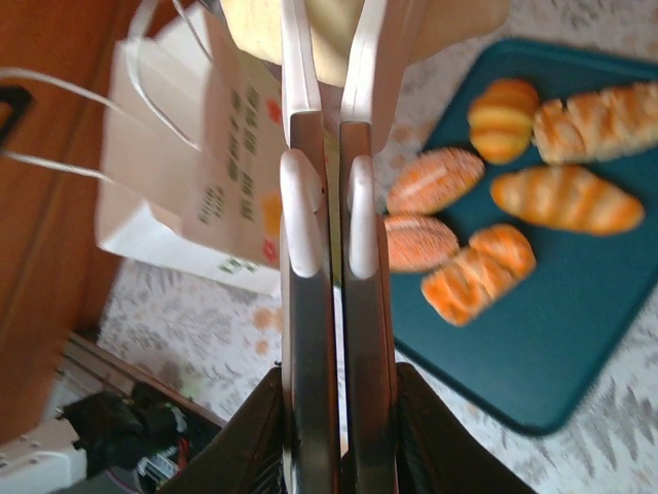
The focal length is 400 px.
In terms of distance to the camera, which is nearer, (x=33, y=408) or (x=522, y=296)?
(x=522, y=296)

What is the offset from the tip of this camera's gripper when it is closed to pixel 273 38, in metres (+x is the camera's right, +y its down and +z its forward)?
(-0.026, -0.121, 0.070)

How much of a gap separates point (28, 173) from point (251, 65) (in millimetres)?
464

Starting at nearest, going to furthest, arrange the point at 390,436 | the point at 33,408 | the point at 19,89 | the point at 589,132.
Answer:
the point at 390,436, the point at 19,89, the point at 589,132, the point at 33,408

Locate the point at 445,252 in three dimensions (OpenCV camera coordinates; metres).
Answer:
(0.120, 0.002, 0.417)

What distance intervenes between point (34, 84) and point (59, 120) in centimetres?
5.9

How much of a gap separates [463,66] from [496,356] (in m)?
0.351

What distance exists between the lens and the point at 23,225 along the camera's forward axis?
2.086ft

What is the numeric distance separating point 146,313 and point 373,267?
0.677 metres

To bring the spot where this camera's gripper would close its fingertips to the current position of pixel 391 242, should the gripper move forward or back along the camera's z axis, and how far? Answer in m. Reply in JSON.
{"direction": "forward", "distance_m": 0.332}

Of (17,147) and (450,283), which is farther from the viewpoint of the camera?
(17,147)

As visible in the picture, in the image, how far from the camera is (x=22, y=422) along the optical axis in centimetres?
70.8

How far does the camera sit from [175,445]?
554 mm

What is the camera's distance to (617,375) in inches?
14.13

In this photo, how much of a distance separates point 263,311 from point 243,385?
0.342 ft

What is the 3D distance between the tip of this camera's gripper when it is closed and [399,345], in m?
0.369

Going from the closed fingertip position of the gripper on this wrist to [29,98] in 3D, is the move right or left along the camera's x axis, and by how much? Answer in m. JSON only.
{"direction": "left", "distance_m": 0.245}

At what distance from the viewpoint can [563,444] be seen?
367 mm

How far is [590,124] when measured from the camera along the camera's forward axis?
0.368m

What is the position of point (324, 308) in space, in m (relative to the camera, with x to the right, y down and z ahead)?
(-0.001, 0.011, 0.077)

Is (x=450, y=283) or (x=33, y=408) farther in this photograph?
(x=33, y=408)

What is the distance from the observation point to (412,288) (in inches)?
18.10

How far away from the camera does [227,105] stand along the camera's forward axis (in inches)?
13.79

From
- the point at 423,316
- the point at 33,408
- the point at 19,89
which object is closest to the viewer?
the point at 19,89

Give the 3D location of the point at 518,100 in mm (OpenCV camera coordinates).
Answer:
(195, -155, 411)

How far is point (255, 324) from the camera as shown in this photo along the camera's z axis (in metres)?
0.559

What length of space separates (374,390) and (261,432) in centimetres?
2.1
